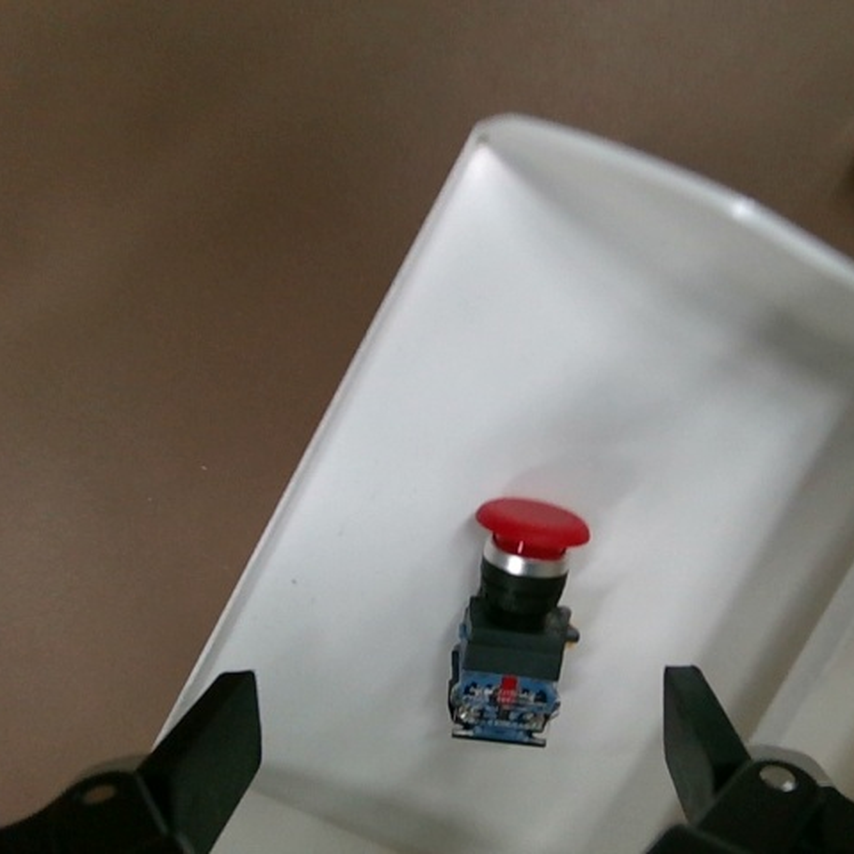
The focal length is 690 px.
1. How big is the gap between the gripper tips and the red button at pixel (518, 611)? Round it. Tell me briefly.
Around 7 centimeters, I'd say.
